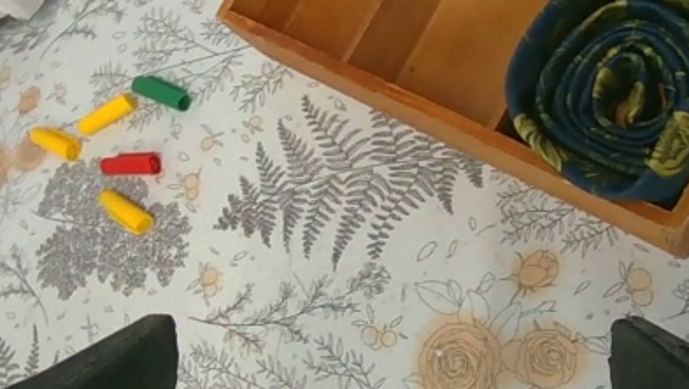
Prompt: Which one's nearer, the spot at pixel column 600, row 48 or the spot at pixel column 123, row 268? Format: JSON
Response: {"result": "spot at pixel column 600, row 48"}

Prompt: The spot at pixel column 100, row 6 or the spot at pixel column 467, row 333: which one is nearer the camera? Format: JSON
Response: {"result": "spot at pixel column 467, row 333"}

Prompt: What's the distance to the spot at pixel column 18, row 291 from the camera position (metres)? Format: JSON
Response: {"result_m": 0.494}

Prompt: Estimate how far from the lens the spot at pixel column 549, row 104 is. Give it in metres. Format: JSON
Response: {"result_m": 0.308}

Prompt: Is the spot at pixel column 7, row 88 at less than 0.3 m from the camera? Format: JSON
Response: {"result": false}

